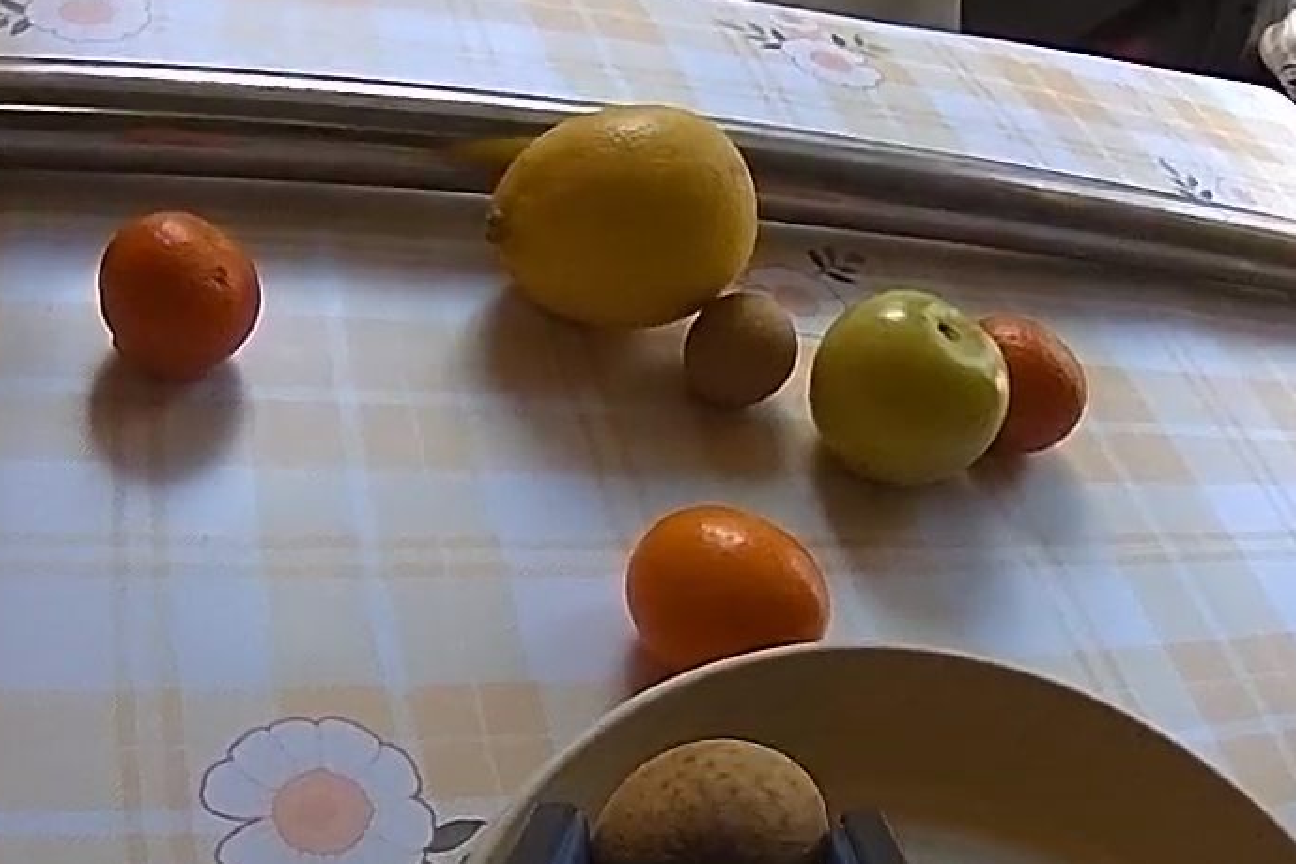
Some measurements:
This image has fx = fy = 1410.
Which side of the yellow fruit at (626, 216) is the green apple on in the image, left or right? Answer in JSON. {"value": "right"}
For a robot that picked up the green apple, which way would it carry it to reach the small brown fruit at (709, 844), left or right in the frame? Answer in JSON. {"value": "left"}
Is the green apple narrow enough for fingers limited to a 3 centimetres opening? Answer in JSON. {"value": false}
Is the yellow fruit at (626, 216) narrow enough to fit between gripper fingers opened all the way to 20 centimetres? Answer in JSON. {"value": true}
Compared with the yellow fruit at (626, 216), is the small brown fruit at (709, 844) down or up in the picture? Answer in JSON. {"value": "down"}
If the robot picked up the small brown fruit at (709, 844) and set it down at the green apple, would the object move farther from the camera or closer to the camera? Answer in JSON. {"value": "farther"}
Which is it for the small brown fruit at (709, 844) to reach the yellow fruit at (626, 216): farther from the camera, or closer to it? Answer in JSON. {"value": "farther"}
